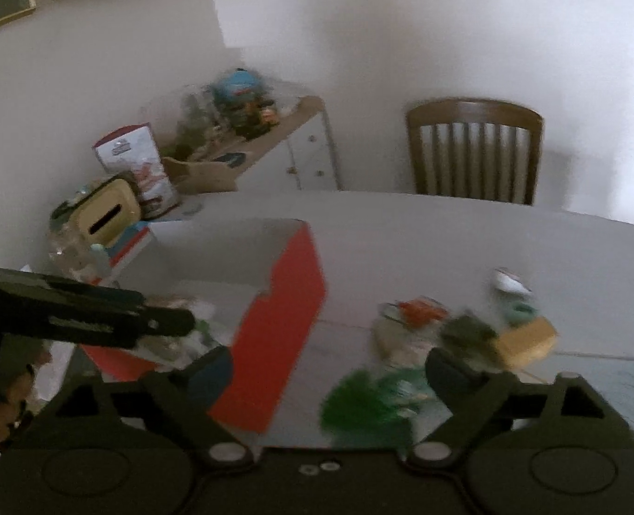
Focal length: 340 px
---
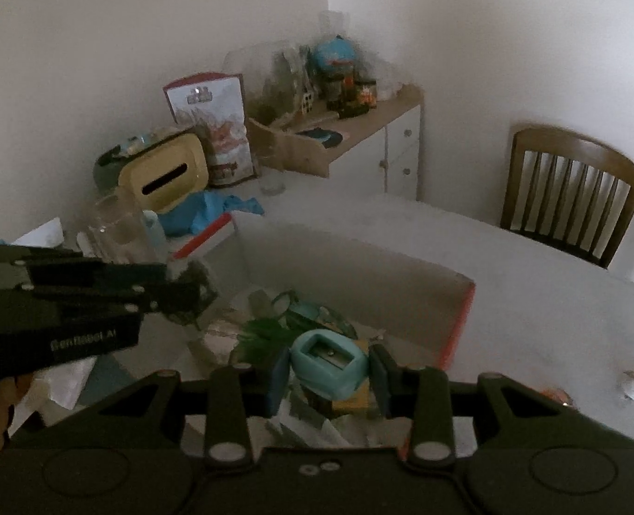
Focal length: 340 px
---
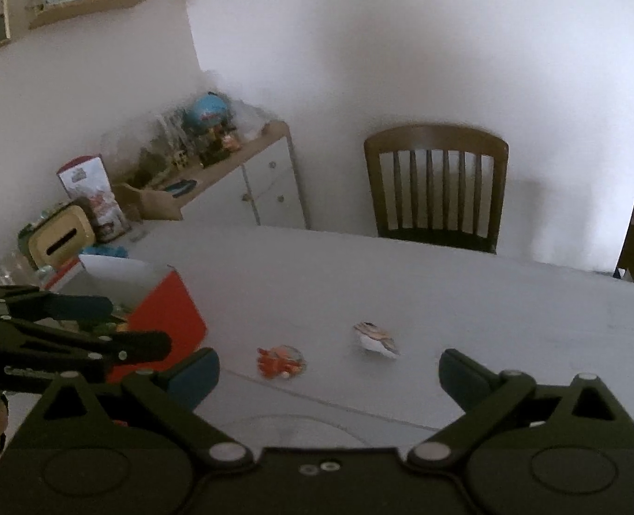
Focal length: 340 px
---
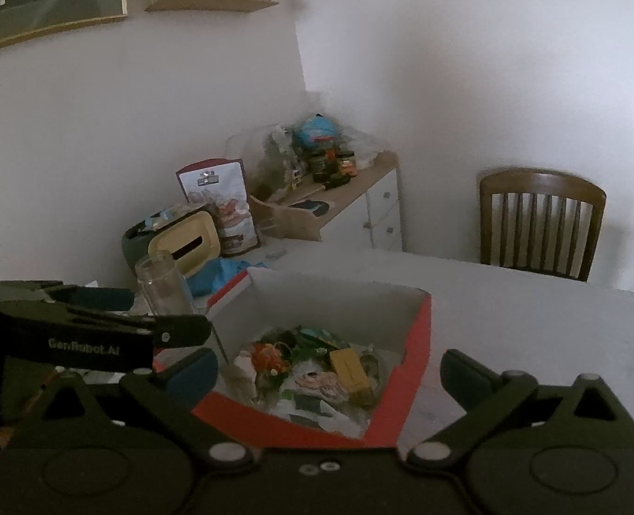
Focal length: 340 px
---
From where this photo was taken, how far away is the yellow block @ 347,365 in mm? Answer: 378
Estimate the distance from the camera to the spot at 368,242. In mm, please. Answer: 1068
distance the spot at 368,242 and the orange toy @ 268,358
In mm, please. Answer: 716
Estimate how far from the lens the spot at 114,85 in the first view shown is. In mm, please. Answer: 754
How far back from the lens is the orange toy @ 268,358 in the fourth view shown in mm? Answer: 408
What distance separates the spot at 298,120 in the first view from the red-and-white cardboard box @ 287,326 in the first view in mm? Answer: 902
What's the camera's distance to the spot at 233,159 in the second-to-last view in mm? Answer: 1028
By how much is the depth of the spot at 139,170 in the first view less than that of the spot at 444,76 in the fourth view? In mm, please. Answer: 299
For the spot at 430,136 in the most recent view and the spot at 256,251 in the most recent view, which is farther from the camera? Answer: spot at 430,136 in the most recent view
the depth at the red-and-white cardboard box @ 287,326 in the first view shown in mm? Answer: 342
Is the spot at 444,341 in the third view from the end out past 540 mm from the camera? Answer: No.
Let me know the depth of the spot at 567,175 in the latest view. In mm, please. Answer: 868
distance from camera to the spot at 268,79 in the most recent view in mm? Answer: 1081
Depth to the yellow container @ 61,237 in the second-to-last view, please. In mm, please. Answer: 648
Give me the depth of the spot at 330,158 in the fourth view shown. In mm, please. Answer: 1101
